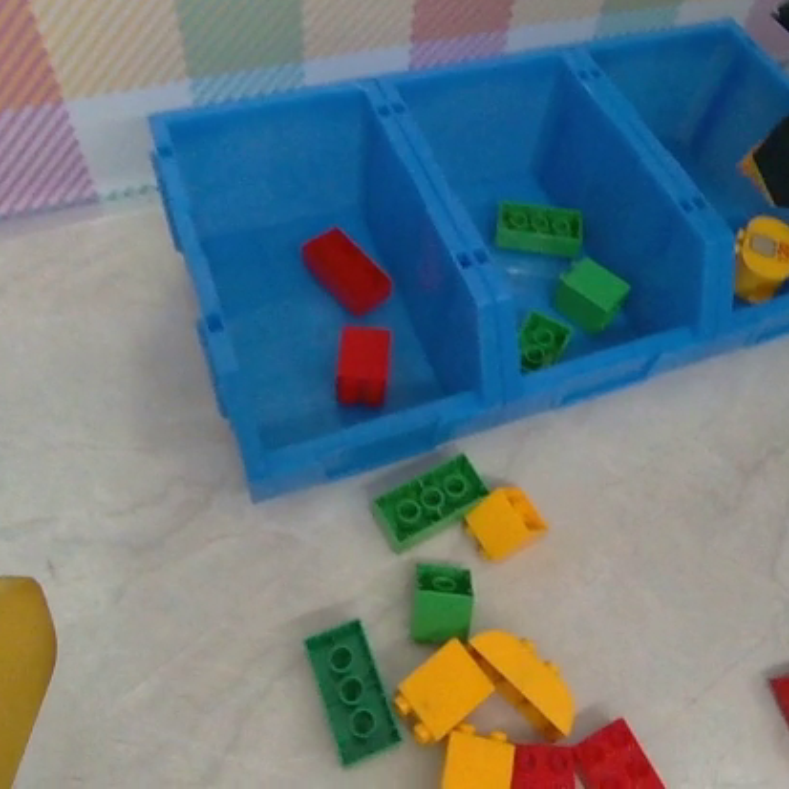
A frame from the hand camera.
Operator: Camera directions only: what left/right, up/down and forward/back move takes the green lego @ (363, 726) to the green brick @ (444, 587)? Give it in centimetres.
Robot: right 4, then up 6, then forward 4
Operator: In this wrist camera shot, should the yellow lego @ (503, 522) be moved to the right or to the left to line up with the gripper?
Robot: left
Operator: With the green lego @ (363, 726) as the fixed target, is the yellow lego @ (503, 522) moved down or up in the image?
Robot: down
